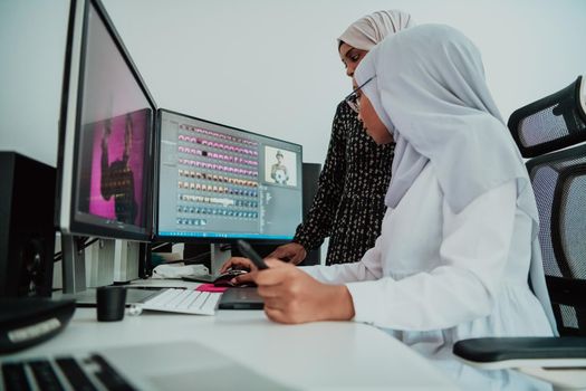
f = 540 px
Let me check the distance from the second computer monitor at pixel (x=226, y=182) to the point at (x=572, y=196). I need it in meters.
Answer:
Just about 1.030 m.
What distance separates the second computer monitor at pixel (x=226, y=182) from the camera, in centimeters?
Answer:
It's roughly 178.9 cm from the lens.
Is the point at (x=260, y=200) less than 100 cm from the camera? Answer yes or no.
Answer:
no
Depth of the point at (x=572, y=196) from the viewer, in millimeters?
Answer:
Approximately 1443 mm.
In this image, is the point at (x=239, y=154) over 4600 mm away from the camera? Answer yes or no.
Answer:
no
